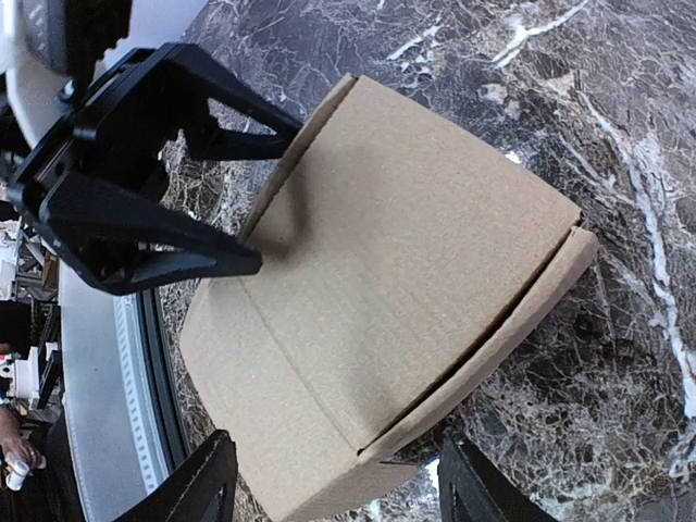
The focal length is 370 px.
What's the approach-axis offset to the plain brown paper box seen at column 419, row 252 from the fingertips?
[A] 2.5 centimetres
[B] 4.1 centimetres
B
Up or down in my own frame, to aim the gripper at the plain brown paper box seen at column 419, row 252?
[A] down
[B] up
B
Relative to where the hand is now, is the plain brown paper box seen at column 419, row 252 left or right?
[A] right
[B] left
A
